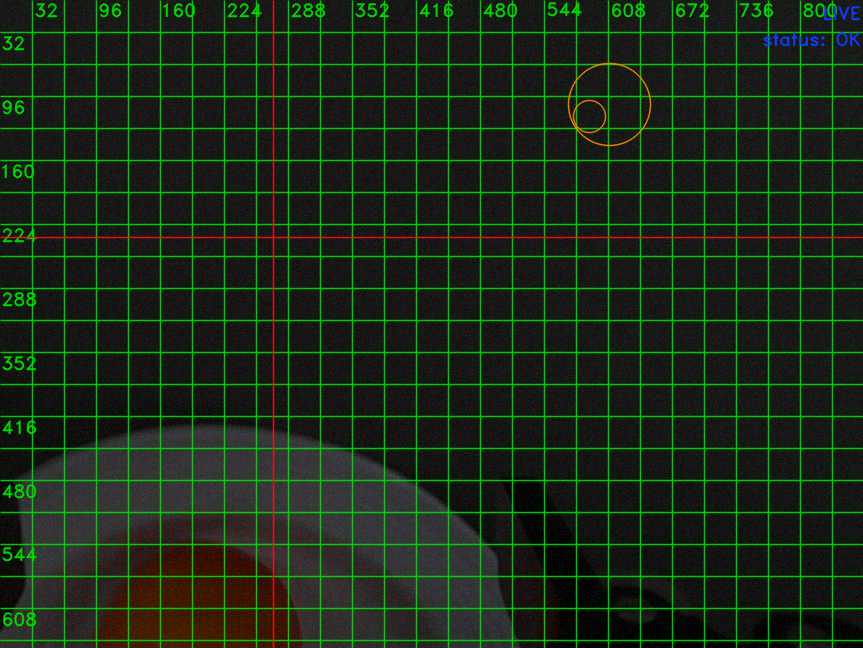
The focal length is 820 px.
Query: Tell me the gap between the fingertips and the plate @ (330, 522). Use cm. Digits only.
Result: 10.4
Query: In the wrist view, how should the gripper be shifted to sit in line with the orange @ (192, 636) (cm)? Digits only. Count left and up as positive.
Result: (2.5, -6.4)
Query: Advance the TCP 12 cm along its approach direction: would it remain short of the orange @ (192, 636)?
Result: No
